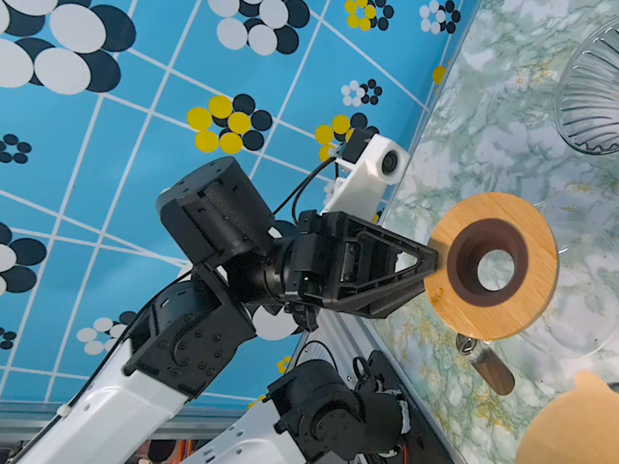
Which has the larger depth value, the point at (548, 454) or the point at (240, 210)?
[A] the point at (240, 210)
[B] the point at (548, 454)
A
what is distance between the point at (414, 333) and the point at (156, 370)
[A] 11.3 inches
[B] 7.4 inches
A
Distance of the point at (371, 435) from the lens?
[A] 11.6 inches
[B] 20.1 inches
B
Tell me if the point at (156, 370) is beyond 30 inches from the camera.
[A] Yes
[B] No
B
Guess how far the point at (145, 190) is from the lens.
[A] 8.0 inches
[B] 28.1 inches
[C] 15.0 inches
B
Which object has the greater depth, the point at (288, 406) or the point at (414, 333)?
[A] the point at (414, 333)
[B] the point at (288, 406)
A
